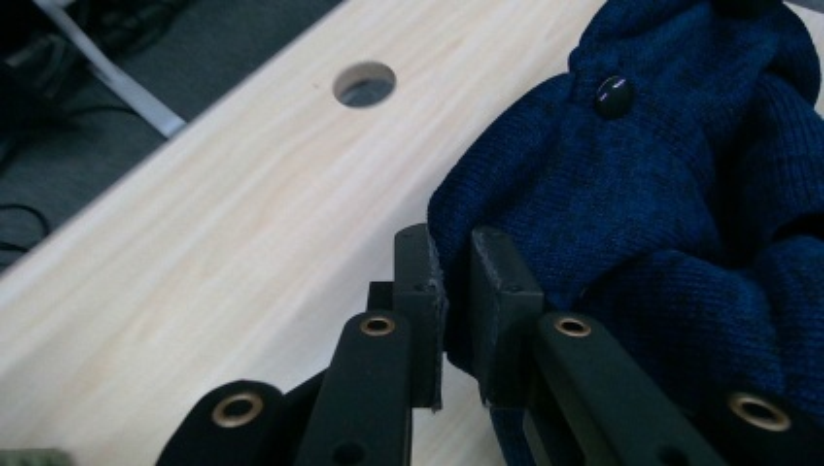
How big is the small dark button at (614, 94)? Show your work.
True size ≈ 1.2 cm
Opposite edges: (614, 76), (614, 117)
Apparent size = 117 − 76 = 41 px
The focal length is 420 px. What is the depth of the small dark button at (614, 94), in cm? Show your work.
Depth = focal length × true size ÷ apparent size = 420 × 1.2 ÷ 41 = 12.3 cm
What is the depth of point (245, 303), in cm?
25.5
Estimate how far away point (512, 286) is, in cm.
7.4
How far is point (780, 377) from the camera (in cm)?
8.4
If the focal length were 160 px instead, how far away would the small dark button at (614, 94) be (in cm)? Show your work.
Depth = focal length × true size ÷ apparent size = 160 × 1.2 ÷ 41 = 4.7 cm
